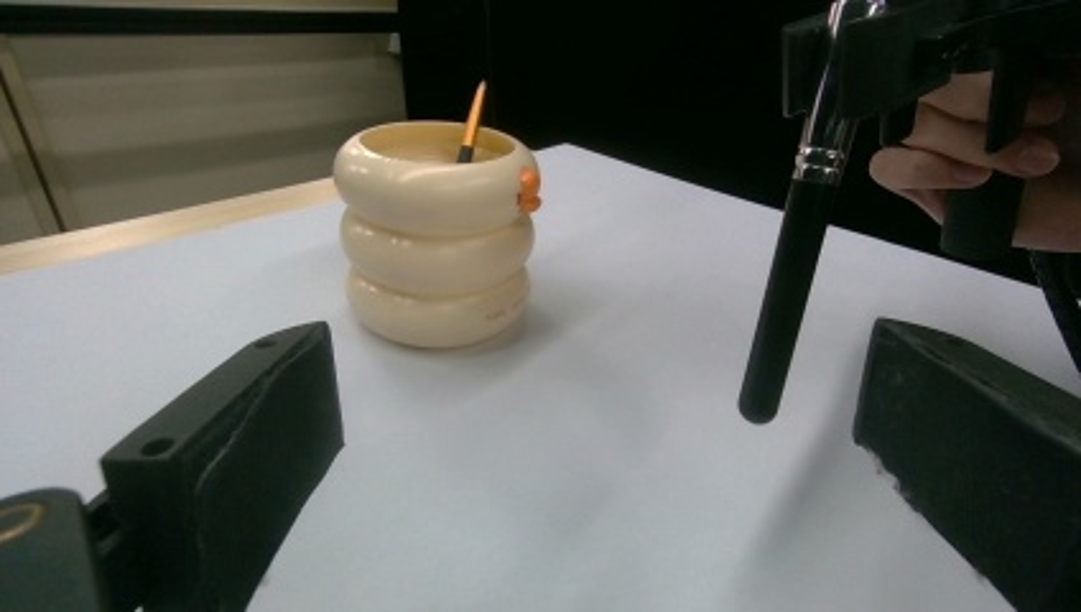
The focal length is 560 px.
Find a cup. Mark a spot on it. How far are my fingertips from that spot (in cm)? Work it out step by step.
Where the fingertips would meet: pixel (587, 343), depth ~ 11.4 cm
Cup: pixel (437, 223), depth ~ 25.2 cm
Forward = object depth - fingertip depth = 25.2 - 11.4 = 13.8 cm
Right of the fingertips ~ -5.7 cm
Down from the fingertips ~ -4.6 cm
Distance = sqrt(forward**2 + right**2 + down**2) = sqrt(13.8**2 + (-5.7)**2 + (-4.6)**2) = 15.6 cm
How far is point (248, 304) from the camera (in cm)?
31.6
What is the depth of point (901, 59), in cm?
13.4
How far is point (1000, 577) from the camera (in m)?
0.067
